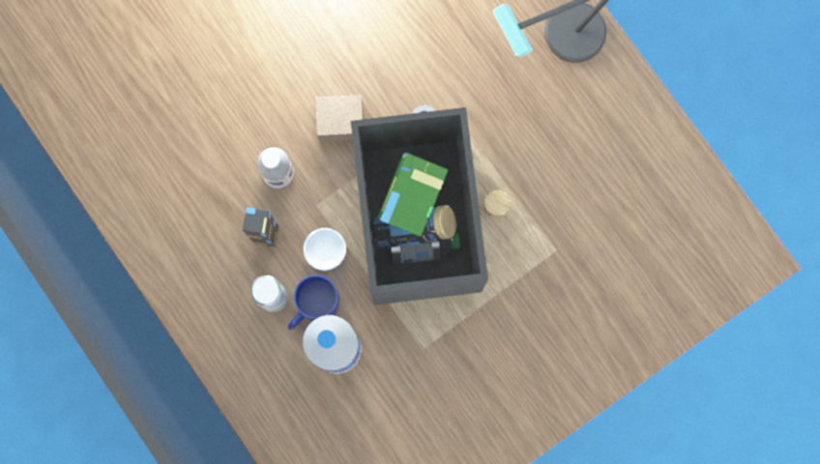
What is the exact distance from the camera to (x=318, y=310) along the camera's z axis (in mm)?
2455

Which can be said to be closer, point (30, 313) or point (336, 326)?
point (336, 326)

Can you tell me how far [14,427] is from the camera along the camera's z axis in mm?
3348

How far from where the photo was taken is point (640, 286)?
2.464m

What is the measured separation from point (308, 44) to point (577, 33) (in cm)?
50.9

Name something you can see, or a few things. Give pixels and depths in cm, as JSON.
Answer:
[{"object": "jar", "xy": [431, 231], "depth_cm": 231.4}, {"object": "mug", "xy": [314, 299], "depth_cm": 245.8}]

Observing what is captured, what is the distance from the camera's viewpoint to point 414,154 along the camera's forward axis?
2.497m

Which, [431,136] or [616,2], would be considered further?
[616,2]

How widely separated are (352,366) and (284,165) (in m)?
0.383

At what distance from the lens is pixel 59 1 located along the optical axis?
2.544m

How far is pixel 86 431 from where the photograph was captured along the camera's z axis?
10.977 feet

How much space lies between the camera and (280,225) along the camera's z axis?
248.2cm

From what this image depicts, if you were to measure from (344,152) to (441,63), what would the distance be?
0.820 feet

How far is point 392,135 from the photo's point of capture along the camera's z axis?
2390 millimetres

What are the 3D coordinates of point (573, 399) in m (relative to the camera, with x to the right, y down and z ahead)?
(0.299, 0.306, 2.435)

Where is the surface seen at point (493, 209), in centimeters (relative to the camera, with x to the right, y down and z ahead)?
(15.4, -4.2, 246.3)

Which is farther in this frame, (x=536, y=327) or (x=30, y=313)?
(x=30, y=313)

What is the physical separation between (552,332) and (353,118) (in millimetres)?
537
